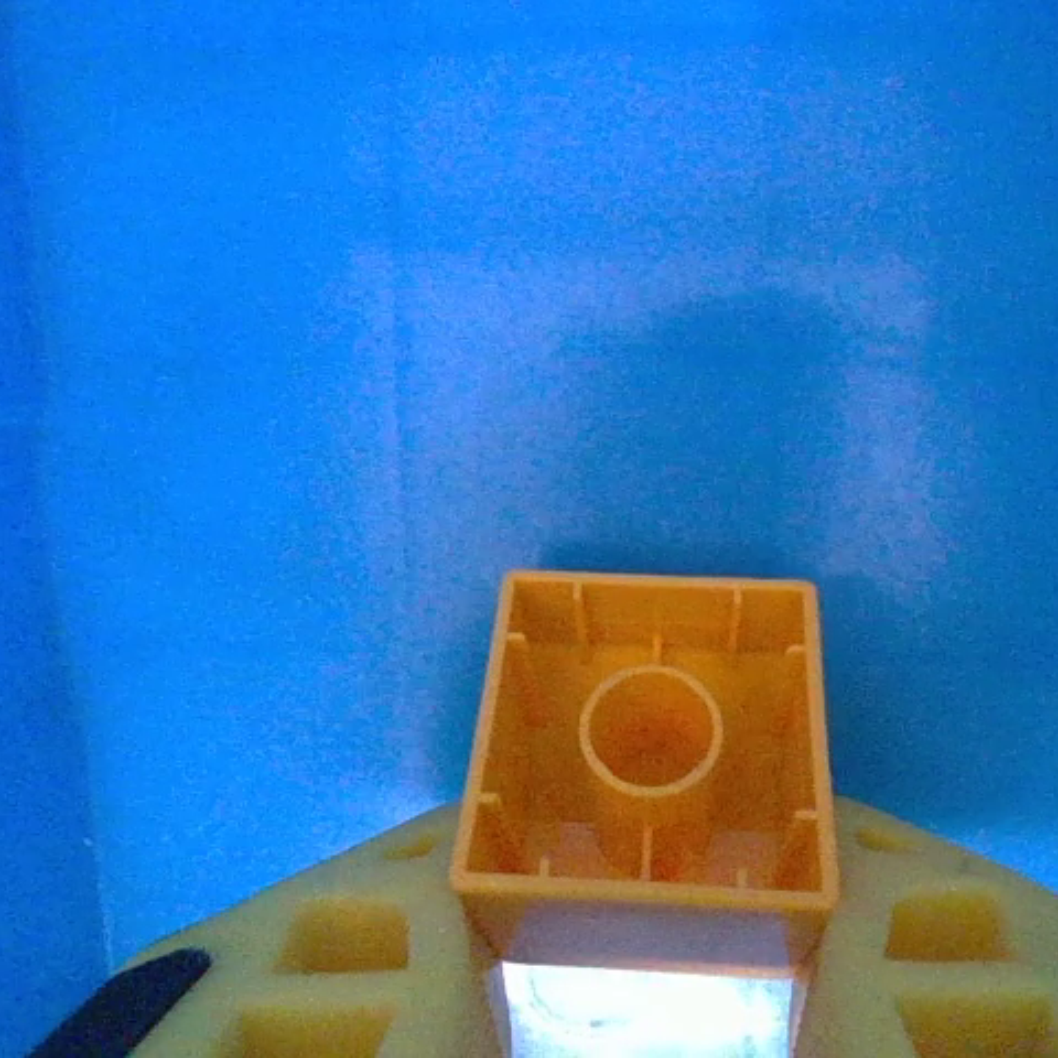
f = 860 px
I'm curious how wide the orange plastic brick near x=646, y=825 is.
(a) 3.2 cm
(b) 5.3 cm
a
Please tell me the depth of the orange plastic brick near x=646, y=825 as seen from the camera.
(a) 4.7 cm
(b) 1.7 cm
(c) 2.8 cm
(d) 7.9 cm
d
